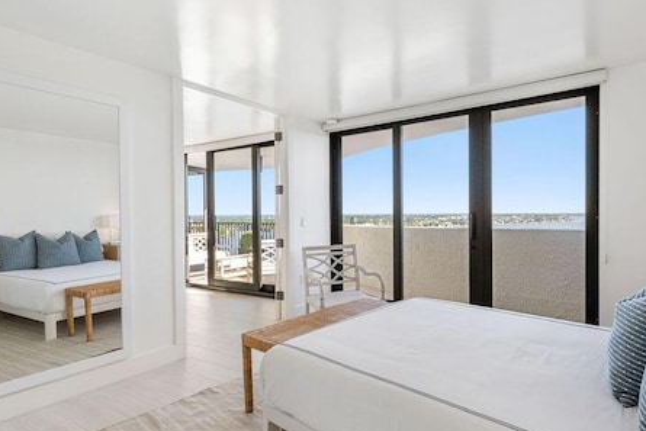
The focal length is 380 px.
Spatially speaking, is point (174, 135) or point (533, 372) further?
point (174, 135)

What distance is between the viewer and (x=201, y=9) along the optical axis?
2216 mm

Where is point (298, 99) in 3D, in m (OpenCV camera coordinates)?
(-0.22, -1.18, 3.97)

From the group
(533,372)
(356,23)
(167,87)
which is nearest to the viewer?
(533,372)

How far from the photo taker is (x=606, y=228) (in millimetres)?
2864

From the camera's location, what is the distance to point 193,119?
4.85m

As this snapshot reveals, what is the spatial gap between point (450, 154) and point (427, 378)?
10.0 ft

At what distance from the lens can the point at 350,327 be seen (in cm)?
213

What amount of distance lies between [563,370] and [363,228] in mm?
3565

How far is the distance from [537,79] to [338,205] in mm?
2719

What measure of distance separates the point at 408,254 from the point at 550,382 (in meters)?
3.13

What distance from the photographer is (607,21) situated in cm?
212

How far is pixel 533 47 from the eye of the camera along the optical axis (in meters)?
2.50

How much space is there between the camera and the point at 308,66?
303 centimetres

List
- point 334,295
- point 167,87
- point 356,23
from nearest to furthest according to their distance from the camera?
point 356,23
point 167,87
point 334,295

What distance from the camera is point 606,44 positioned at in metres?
2.41

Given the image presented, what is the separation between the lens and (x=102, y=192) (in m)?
3.06

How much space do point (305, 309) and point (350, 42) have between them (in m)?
3.05

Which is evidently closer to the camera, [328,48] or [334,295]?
[328,48]

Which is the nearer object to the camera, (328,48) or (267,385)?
(267,385)

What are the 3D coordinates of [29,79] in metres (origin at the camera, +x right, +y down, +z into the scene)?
(-1.84, -0.87, 2.69)

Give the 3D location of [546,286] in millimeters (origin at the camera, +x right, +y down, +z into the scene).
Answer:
(2151, 681, 3449)

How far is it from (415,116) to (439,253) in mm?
1542
